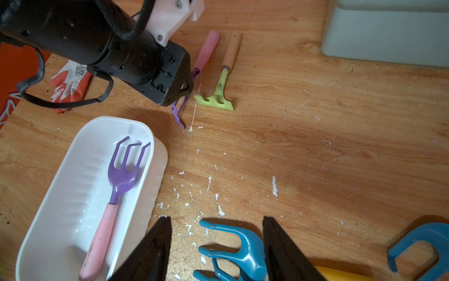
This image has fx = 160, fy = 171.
Prompt: how far do the fingers have to go forward to get to the wooden handle at (236, 36)
Answer in a sentence.
Response: That'd be 12.9 inches.

Prompt: Shift the hand to face the wooden handle at (236, 36): how much over and up or down? Answer in a sentence.
Response: Shift 1.2 inches right and 4.6 inches up.

